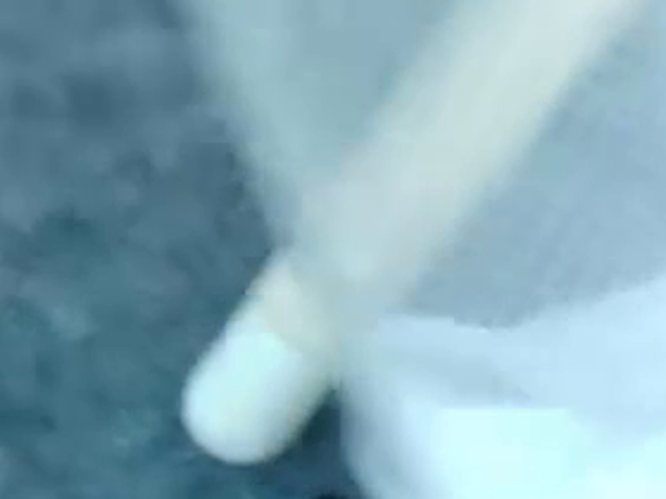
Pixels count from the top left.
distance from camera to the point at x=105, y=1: 3.7 in.
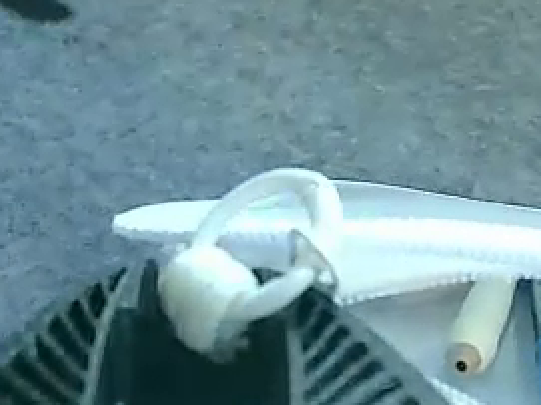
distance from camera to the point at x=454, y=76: 15.4 in.
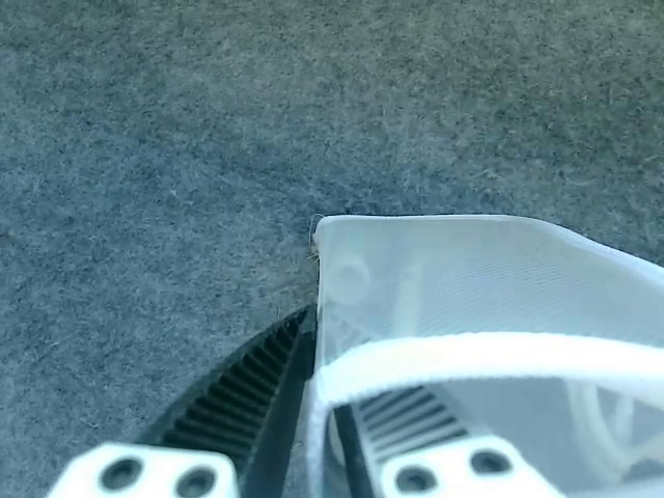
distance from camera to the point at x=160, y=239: 10.9 in.
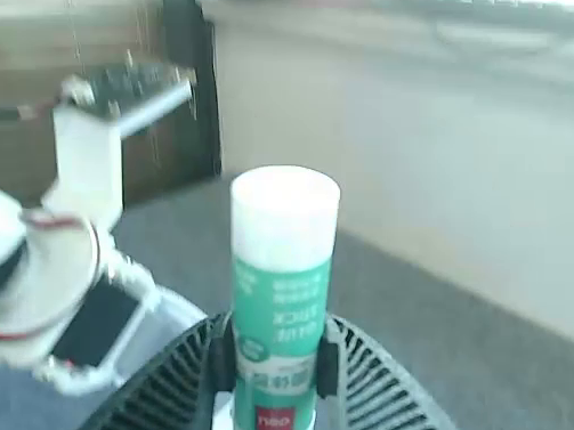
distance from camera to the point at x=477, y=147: 20.3 in.
